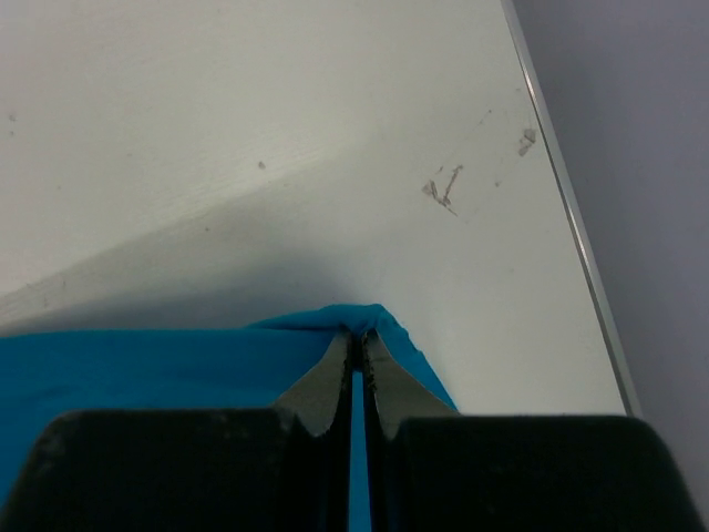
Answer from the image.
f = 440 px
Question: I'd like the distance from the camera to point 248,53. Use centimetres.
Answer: about 27.7cm

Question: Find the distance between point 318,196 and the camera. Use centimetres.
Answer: about 29.8cm

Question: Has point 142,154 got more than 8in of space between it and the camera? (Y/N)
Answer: Y

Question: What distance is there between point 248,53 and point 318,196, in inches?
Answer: about 4.0in

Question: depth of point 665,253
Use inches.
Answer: about 13.6in

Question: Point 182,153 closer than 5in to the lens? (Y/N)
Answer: N

